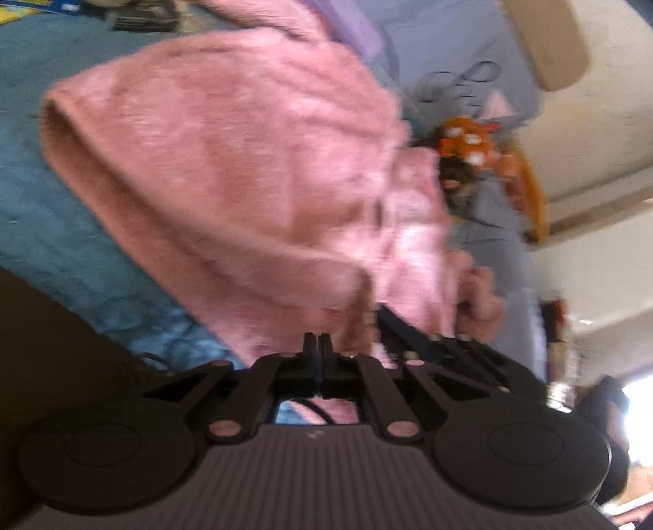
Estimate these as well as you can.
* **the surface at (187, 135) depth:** 13.5cm
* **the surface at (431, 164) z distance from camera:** 48.1cm
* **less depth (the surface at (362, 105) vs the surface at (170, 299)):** The surface at (170, 299)
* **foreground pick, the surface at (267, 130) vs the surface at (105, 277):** The surface at (105, 277)
